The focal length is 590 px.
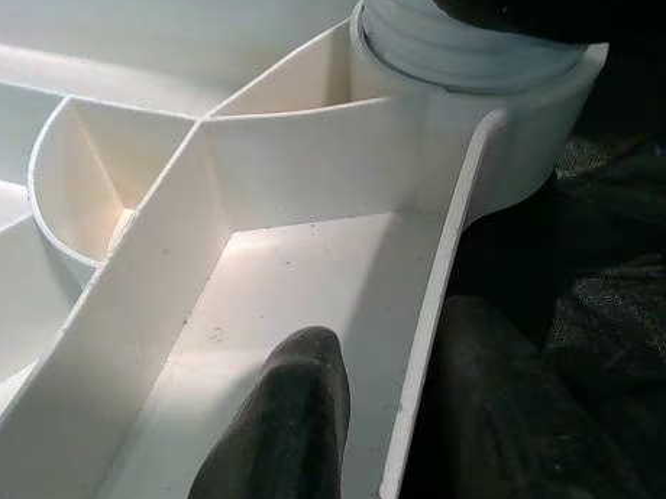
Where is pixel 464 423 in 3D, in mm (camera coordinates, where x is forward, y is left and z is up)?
(70, -16, -21)

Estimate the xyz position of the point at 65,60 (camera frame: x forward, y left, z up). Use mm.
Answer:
(217, 98, 69)

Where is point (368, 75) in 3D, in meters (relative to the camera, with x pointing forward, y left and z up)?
(0.136, -0.008, 0.039)

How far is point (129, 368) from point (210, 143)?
2.20 inches

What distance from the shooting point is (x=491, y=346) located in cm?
7.6

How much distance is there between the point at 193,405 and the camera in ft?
0.411

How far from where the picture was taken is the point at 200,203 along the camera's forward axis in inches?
5.74

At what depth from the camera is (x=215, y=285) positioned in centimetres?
15.0

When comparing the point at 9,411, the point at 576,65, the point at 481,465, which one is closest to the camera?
the point at 481,465

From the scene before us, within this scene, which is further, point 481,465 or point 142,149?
point 142,149

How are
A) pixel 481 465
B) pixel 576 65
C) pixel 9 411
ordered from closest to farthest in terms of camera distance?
pixel 481 465, pixel 9 411, pixel 576 65

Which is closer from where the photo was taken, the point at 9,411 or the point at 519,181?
the point at 9,411

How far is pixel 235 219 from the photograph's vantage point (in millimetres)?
159

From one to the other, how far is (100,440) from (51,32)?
164 mm

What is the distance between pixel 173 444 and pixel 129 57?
146 millimetres

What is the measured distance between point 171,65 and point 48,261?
0.097 m

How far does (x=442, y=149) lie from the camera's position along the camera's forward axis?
13.5 centimetres

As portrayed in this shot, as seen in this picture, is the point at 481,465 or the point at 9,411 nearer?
the point at 481,465

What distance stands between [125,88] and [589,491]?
19.5 centimetres

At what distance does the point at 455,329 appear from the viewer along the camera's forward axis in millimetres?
83

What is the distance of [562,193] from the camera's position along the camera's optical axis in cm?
15.7

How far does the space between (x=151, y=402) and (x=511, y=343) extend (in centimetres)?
8.4

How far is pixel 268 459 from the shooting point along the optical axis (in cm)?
6.3
